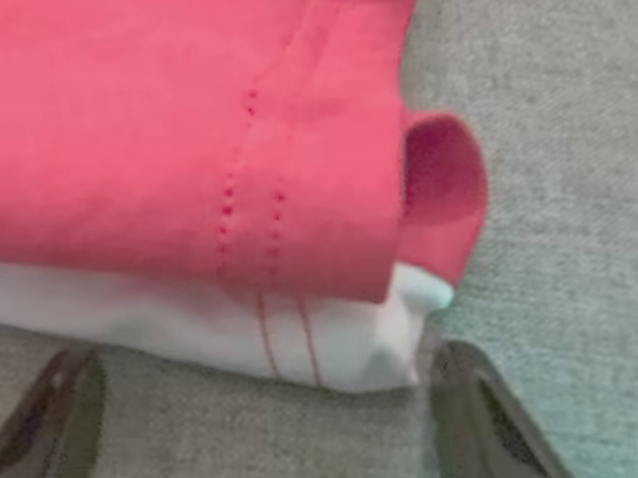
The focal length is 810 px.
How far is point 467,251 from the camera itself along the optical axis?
0.113 meters

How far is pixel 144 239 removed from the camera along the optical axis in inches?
3.62

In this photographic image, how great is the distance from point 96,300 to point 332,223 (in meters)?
0.032

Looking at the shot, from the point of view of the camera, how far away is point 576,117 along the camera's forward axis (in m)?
0.143

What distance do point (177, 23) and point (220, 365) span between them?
5.5 centimetres

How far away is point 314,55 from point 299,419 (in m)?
0.055

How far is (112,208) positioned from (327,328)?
0.030m

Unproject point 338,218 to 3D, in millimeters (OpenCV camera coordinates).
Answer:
(2, -2, 90)

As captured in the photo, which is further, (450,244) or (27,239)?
(450,244)

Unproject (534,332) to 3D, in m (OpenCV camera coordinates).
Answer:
(0.029, 0.013, 0.113)

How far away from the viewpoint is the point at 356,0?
0.136m

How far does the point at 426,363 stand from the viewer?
109mm

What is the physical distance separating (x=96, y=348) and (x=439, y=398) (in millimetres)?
44

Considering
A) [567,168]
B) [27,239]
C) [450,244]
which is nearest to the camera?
[27,239]

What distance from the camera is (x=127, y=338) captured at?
0.332 feet

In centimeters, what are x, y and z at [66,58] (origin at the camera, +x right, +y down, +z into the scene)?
(-3.6, -2.6, 11.5)

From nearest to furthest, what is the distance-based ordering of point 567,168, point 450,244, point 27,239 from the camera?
point 27,239, point 450,244, point 567,168

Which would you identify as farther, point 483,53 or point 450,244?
point 483,53

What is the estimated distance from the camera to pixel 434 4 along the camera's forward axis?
0.159m

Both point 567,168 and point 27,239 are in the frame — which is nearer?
point 27,239

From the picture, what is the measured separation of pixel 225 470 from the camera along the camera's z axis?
0.317ft

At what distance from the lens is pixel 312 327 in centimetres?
10.0

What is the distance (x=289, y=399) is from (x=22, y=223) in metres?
0.040
